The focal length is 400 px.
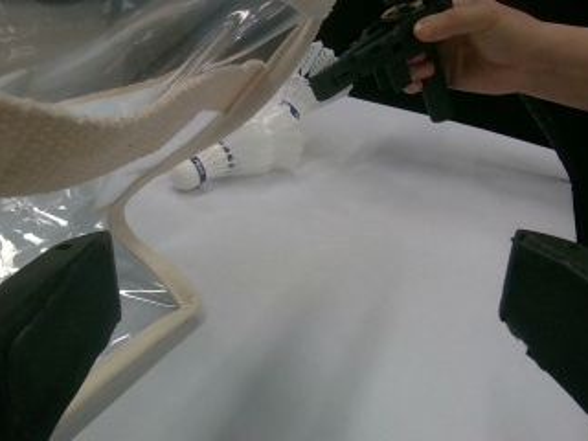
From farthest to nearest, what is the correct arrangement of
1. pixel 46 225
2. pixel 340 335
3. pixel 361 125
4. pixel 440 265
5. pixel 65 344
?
pixel 361 125 > pixel 440 265 > pixel 46 225 > pixel 340 335 > pixel 65 344

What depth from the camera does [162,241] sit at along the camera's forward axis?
0.776 feet

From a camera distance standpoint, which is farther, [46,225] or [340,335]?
[46,225]

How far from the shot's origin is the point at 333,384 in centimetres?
17.3

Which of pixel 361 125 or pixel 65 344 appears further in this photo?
pixel 361 125

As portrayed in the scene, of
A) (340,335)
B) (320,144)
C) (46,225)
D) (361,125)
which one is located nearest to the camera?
(340,335)

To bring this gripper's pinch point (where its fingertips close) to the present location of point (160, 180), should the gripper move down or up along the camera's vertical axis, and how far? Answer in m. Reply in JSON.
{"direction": "up", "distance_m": 0.038}

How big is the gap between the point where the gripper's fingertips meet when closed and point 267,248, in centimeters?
13.8

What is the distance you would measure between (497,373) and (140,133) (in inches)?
7.68

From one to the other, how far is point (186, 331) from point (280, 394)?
52 mm

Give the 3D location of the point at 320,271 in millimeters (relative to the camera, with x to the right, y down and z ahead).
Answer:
(15, 30, 242)

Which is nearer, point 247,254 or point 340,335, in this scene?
point 340,335

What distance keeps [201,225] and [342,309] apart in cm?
10.7

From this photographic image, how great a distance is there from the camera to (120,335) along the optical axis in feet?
0.561

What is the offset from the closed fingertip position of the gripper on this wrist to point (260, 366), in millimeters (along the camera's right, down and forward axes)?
(-17, 56, 60)

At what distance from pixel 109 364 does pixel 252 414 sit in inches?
2.32

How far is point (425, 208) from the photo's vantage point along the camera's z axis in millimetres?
337

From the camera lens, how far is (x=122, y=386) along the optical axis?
0.150m

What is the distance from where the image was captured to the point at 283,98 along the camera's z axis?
0.352 m

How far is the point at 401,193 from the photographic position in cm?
35.5

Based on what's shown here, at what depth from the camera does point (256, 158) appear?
32.9 cm

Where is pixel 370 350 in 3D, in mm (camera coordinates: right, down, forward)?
(36, 62, 194)

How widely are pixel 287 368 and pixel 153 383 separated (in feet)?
0.187

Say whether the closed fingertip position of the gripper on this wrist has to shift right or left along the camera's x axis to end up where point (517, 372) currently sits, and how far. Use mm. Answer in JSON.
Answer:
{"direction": "right", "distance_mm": 105}

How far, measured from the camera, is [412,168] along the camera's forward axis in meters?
0.411

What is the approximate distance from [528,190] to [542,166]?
105mm

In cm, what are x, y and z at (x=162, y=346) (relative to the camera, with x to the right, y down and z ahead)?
(-5.8, 5.5, 17.1)
